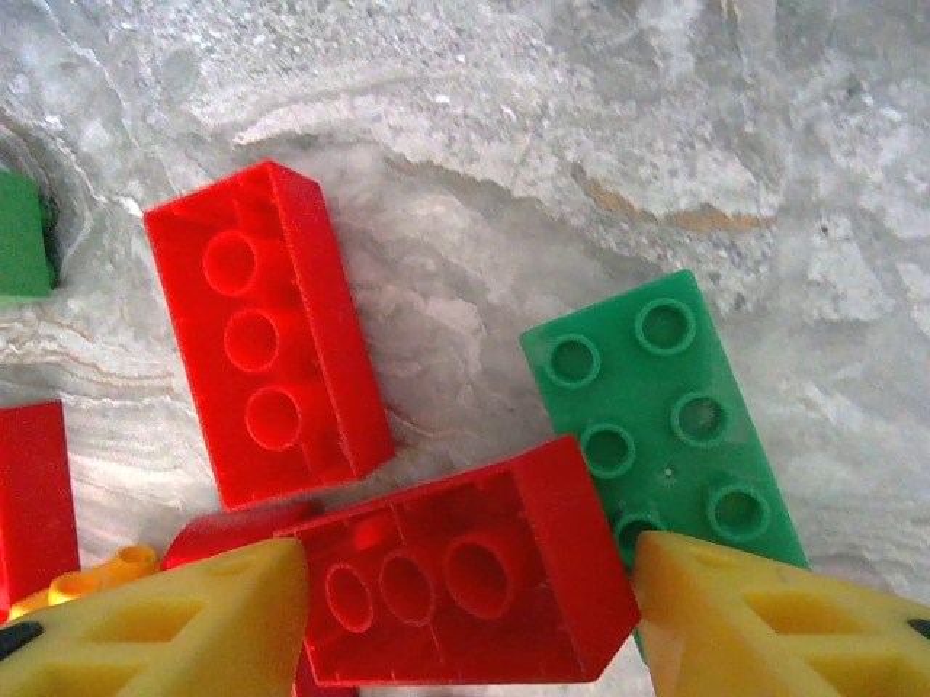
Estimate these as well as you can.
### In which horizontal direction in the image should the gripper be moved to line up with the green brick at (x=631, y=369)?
right

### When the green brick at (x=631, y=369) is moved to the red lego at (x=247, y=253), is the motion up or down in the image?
up

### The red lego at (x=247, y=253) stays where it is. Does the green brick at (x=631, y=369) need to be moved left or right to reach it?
left

